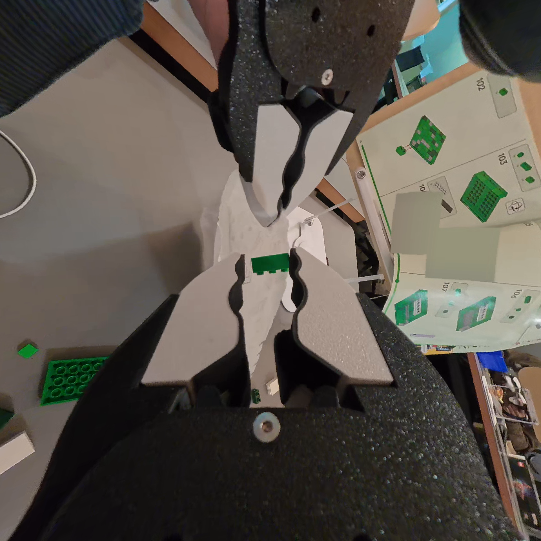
direct distance the bag near <234, 222>–the open instruction booklet near <468, 204>: 0.322 meters
the small green brick near <270, 264> to the green plate near <70, 380> straight line: 0.197 meters
the open instruction booklet near <468, 204> distance from lens: 0.301 meters
larger camera distance the small green brick near <270, 264> or the green plate near <70, 380>: the green plate
the spot at <104, 273> range from camera: 0.223 meters
